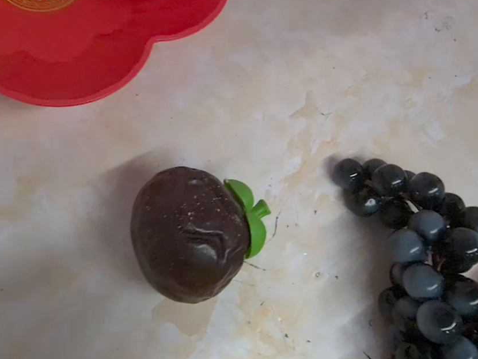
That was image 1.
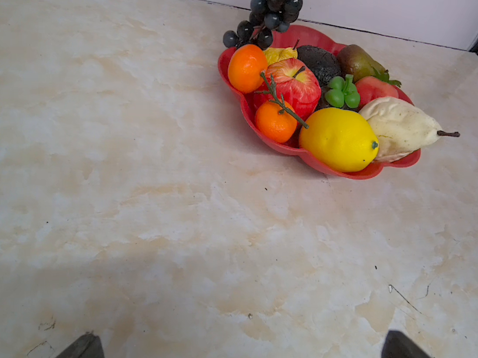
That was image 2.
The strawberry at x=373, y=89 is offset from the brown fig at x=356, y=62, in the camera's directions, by 1.1 centimeters right, 3.9 centimeters down and 2.1 centimeters back.
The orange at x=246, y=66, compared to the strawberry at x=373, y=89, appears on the left side in the image.
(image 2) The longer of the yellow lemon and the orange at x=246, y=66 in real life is the yellow lemon.
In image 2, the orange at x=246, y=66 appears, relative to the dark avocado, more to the left.
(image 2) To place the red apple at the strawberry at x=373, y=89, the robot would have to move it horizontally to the right in the image.
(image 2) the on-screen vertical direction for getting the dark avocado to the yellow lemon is down
